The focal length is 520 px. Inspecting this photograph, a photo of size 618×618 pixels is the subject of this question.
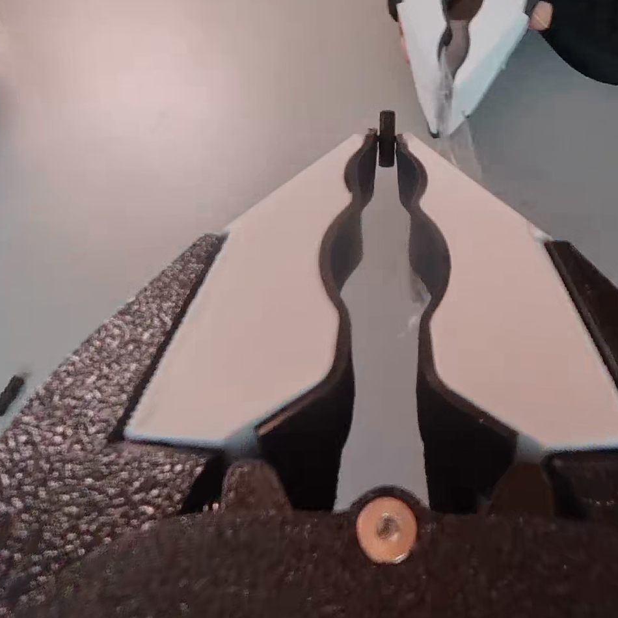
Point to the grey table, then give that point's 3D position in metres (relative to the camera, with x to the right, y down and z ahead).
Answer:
[185,41], at (-0.079, -0.171, 0.316)

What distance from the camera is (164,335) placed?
0.274 feet

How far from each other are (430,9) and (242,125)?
128 millimetres

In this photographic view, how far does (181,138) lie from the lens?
0.295m

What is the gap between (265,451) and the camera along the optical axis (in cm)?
7.2

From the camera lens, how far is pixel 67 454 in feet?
0.237

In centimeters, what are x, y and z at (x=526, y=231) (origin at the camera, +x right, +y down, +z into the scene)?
(4.0, -1.5, 9.2)

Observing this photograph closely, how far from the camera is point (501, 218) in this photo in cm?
9.6

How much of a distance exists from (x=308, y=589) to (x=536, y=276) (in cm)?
5.6

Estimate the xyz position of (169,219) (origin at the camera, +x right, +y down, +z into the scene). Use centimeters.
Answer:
(-7.0, -5.0, 27.9)

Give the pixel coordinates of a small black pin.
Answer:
(386, 123)

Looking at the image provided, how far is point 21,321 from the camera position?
0.882 ft

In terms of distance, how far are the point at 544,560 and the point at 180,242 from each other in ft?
0.804

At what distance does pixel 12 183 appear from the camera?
292mm

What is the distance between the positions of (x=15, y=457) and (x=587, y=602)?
0.208ft

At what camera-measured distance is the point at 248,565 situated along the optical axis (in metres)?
0.057
